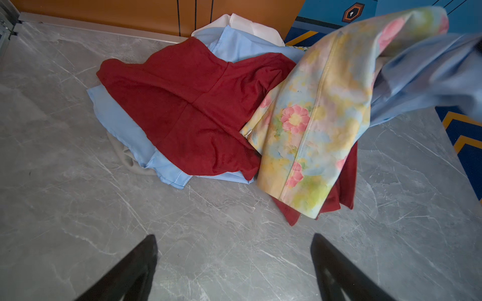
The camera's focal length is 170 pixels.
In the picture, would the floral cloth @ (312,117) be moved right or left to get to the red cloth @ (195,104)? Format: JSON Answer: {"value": "left"}
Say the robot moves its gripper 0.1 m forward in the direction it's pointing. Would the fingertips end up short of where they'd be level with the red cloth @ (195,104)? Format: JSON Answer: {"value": true}
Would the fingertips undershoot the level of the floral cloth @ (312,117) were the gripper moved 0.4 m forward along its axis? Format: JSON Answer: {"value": false}
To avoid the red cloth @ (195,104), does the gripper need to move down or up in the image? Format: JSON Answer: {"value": "down"}
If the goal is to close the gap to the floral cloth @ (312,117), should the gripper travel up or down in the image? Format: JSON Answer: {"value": "up"}
